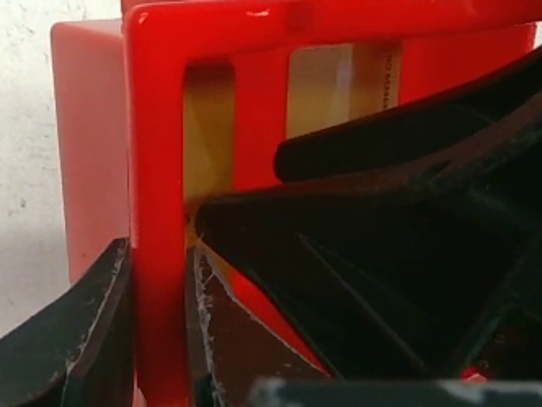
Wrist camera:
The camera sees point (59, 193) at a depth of 32.7 centimeters.
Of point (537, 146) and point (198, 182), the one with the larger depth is point (198, 182).
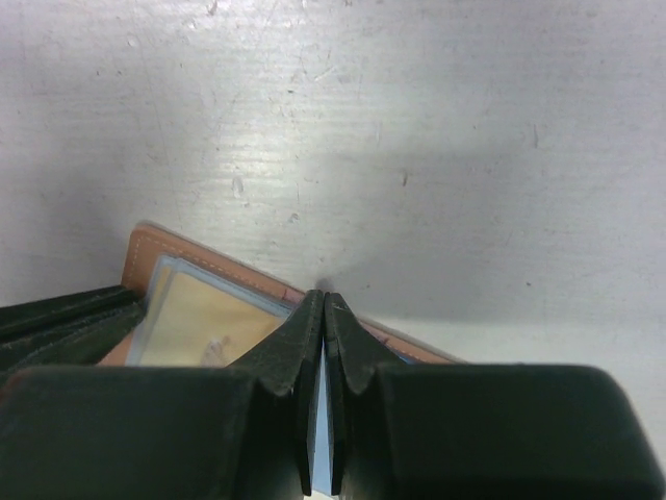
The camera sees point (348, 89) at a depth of 11.6 centimeters.
